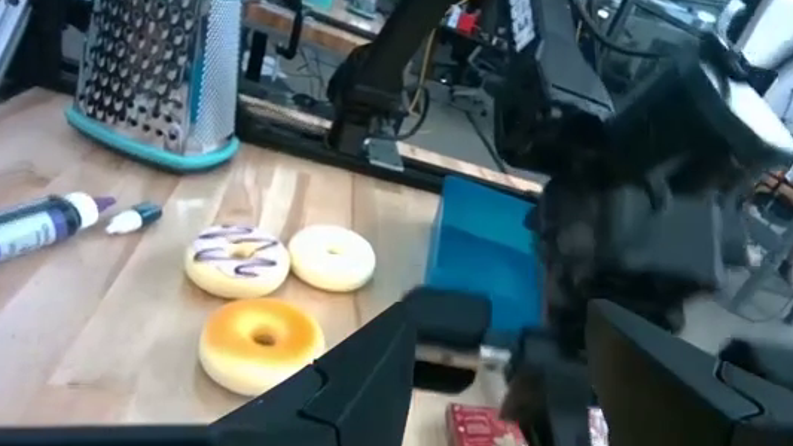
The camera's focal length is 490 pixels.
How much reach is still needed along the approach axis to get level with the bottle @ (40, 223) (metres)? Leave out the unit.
0.231
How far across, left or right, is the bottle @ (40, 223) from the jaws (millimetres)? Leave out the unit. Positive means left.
317
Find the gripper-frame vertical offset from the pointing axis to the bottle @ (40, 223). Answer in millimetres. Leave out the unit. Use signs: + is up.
-52
